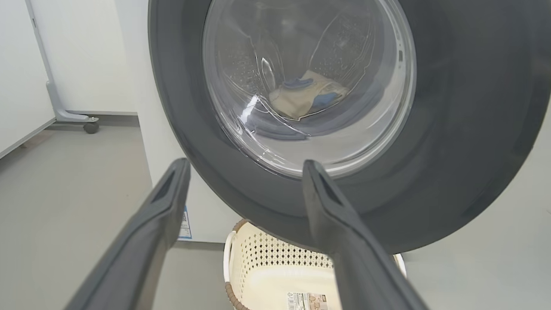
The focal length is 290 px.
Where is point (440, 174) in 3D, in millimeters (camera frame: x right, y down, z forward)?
(159, 18, 302)

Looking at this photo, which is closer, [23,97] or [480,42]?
[480,42]

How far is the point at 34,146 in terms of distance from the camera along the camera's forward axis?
1120mm

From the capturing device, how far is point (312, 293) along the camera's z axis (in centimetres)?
63.3

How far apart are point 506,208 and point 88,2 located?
4.825 feet

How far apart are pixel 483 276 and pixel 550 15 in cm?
65.7

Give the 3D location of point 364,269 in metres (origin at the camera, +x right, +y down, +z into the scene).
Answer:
(0.020, 0.026, 0.072)

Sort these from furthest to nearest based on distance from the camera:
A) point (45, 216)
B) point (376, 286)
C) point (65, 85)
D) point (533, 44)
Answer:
point (65, 85)
point (45, 216)
point (533, 44)
point (376, 286)

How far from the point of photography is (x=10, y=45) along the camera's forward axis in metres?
0.865

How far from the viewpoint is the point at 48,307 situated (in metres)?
0.572

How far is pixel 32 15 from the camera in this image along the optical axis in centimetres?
92.8

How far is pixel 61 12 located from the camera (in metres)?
0.926

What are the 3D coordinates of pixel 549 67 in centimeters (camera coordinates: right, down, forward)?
(19.7, -6.3, 21.6)

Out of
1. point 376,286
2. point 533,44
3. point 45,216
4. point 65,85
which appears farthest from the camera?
point 65,85

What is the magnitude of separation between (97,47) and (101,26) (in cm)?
8.5

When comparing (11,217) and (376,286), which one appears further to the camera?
(11,217)

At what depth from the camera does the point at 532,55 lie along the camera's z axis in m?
0.218

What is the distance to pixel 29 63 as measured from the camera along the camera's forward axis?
957mm

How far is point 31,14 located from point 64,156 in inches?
21.70

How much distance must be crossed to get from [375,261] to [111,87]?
4.128 ft

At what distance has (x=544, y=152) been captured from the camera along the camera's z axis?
1.143 meters

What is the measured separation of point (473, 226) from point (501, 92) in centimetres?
69.8

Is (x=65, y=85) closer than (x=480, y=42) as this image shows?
No
